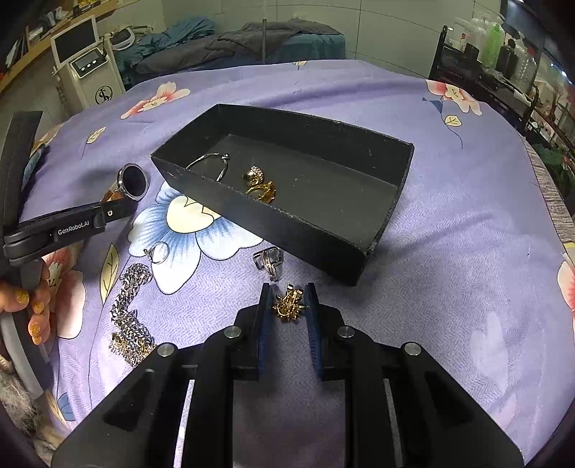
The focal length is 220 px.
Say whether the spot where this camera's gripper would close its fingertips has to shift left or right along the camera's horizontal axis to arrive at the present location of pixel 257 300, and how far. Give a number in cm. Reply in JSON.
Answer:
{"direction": "left", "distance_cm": 1.9}

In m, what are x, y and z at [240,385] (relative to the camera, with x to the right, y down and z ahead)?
(-0.025, 0.082, 0.097)

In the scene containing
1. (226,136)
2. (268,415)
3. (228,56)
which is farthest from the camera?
(228,56)

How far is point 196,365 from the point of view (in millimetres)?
62

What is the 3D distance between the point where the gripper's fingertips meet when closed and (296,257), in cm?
2.3

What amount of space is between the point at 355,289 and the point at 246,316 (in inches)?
2.59

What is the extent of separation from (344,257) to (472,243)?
111mm

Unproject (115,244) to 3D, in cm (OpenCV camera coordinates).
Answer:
(-16.3, 1.2, 16.4)

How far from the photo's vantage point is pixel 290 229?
4.50 inches

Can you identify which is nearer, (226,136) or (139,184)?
(139,184)

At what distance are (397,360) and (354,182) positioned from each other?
5.37 inches

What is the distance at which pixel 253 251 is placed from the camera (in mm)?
145

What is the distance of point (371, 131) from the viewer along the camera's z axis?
13.6 centimetres

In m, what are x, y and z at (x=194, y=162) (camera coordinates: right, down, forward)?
(-0.097, -0.073, 0.210)

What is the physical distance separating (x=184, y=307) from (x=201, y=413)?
9.6cm

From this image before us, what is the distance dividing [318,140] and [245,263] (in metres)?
0.114

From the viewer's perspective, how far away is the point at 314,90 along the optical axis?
9.42 inches

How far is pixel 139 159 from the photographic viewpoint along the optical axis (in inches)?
8.88

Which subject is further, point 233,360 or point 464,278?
point 464,278

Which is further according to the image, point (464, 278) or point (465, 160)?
point (465, 160)

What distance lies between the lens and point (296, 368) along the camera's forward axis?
0.330 feet

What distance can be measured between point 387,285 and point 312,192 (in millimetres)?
88

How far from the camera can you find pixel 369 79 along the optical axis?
0.804 feet

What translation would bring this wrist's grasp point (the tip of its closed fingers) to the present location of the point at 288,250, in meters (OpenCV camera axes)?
(0.000, -0.025, 0.009)

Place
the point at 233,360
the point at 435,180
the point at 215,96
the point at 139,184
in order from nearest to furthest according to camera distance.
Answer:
the point at 233,360 < the point at 435,180 < the point at 139,184 < the point at 215,96

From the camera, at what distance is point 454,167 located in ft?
0.550

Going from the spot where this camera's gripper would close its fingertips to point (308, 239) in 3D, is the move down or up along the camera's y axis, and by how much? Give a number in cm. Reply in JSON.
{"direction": "up", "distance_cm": 3.3}
